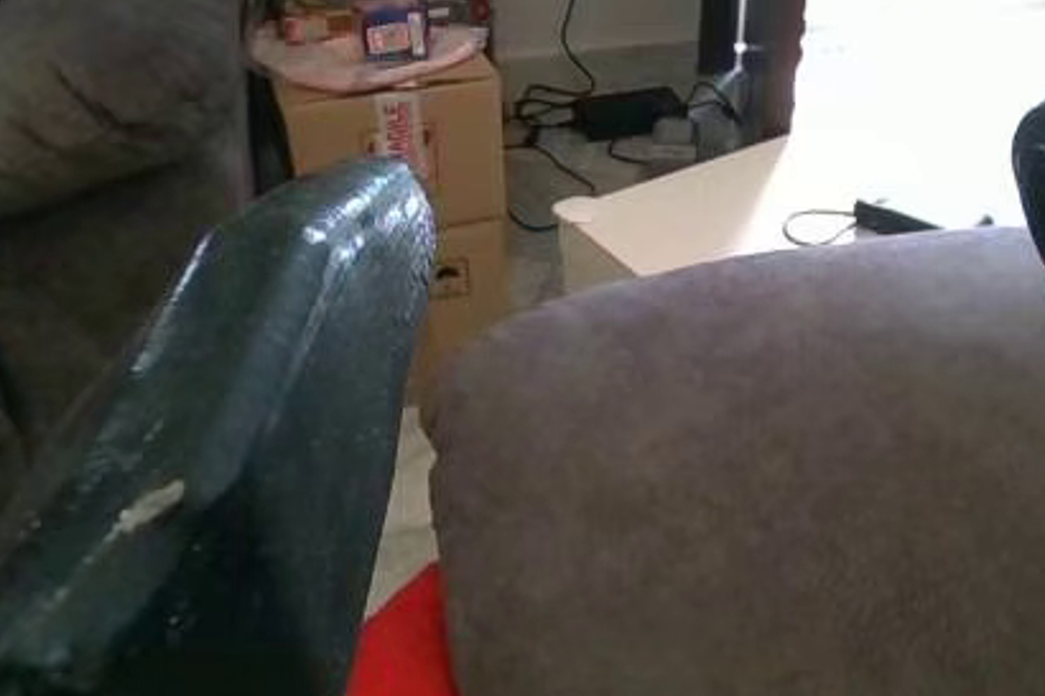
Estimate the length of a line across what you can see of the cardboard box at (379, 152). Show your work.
Actual size ≈ 21.8 cm
Edges: (293, 164), (500, 137)
Apparent size = √((500 − 293)² + (164 − 137)²) = 209 px
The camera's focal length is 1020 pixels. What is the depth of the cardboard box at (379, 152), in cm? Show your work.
Depth = focal length × actual size / apparent size = 1020 × 21.8 / 209 = 106.4 cm
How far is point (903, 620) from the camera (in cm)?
39.5
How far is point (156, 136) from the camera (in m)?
0.800
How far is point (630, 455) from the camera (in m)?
0.418
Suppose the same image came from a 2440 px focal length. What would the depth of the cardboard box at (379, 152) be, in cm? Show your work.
Depth = focal length × actual size / apparent size = 2440 × 21.8 / 209 = 254.5 cm
